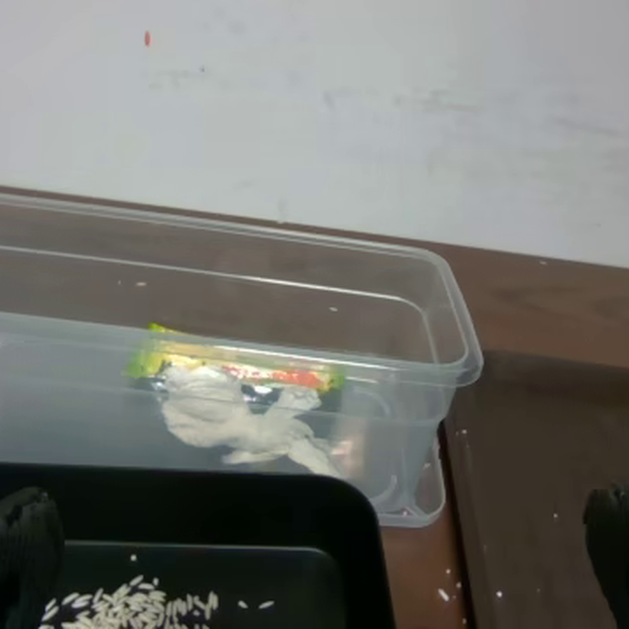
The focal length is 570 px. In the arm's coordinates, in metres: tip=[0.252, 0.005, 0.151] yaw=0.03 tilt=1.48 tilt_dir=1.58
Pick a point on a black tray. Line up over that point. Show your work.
Black tray: at (259, 539)
Spot straight below the gripper: below the picture
Gap right in the picture ≈ -0.007 m
Gap up in the picture ≈ 0.111 m
Picture right, in the arm's axes = (cos(yaw), sin(yaw)) = (cos(0.03), sin(0.03)) = (1.000, 0.030)
Picture up, in the arm's axes = (-sin(yaw), cos(yaw)) = (-0.030, 1.000)
Move = gap right · picture right + gap up · picture up = -0.007 · (1.000, 0.030) + 0.111 · (-0.030, 1.000) = (-0.010, 0.111) m
Target = tip + move = (0.252, 0.005) + (-0.010, 0.111) = (0.242, 0.116) m
Length of the move = √((-0.010)² + 0.111²) = 0.111 m
Lined up already (within 0.02 m)? 0.111 ≥ 0.02, so no
